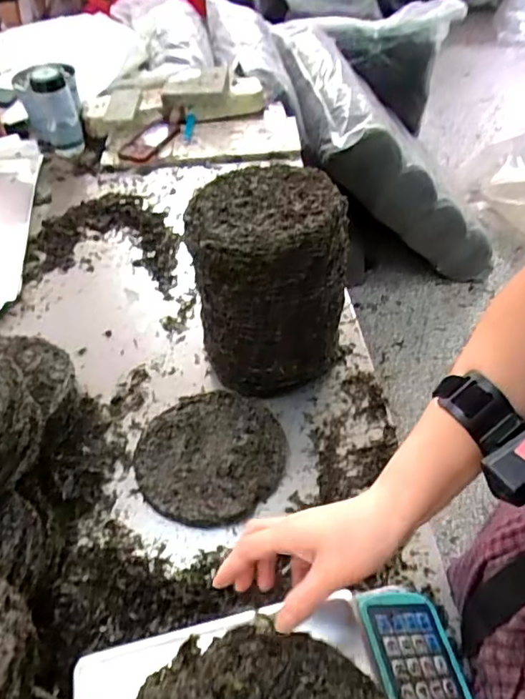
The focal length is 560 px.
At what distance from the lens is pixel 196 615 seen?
1.995 feet

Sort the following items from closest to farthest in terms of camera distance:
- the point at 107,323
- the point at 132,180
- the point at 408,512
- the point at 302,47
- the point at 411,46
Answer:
1. the point at 408,512
2. the point at 107,323
3. the point at 132,180
4. the point at 302,47
5. the point at 411,46

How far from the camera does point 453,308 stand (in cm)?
199.5

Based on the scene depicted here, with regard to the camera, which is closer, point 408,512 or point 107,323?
point 408,512

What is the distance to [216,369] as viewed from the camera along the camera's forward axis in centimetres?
83.8

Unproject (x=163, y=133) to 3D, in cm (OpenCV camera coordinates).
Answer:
(-23.8, -52.0, 134.9)

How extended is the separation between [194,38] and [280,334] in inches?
50.38

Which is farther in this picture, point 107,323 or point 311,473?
point 107,323

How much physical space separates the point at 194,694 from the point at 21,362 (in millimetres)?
552

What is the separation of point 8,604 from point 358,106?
1596mm

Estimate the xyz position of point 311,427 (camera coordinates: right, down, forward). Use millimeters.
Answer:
(69, 110, 790)

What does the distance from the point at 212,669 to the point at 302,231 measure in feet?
1.483

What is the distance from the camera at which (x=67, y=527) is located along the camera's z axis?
698mm

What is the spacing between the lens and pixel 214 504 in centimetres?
71.0

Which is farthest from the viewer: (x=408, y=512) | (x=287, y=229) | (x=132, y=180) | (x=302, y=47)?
(x=302, y=47)

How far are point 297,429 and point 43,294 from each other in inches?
21.31

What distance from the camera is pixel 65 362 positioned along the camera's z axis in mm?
789

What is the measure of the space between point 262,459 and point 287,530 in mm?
343

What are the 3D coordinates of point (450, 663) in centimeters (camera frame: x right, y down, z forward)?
(16.6, 27.8, 49.6)

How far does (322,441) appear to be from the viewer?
775 mm

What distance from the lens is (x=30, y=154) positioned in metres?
1.312

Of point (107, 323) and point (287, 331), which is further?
point (107, 323)

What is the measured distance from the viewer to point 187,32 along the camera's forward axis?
164.8 cm
